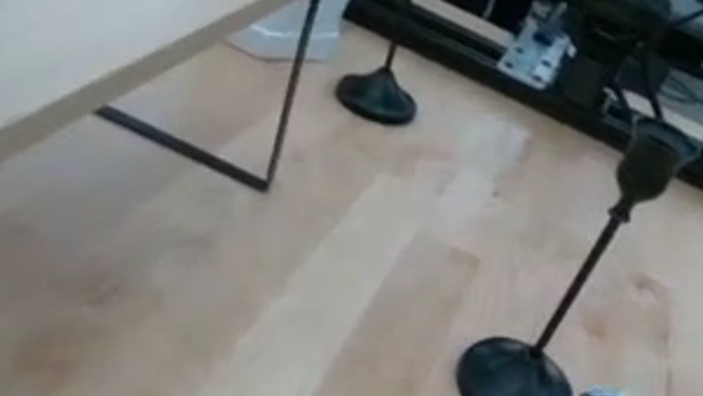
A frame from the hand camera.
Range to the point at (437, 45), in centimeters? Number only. 76.2
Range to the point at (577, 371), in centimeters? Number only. 43.7
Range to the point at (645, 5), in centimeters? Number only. 66.4
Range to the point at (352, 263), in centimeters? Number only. 46.6
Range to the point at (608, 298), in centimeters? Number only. 51.2
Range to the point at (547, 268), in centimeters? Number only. 52.1
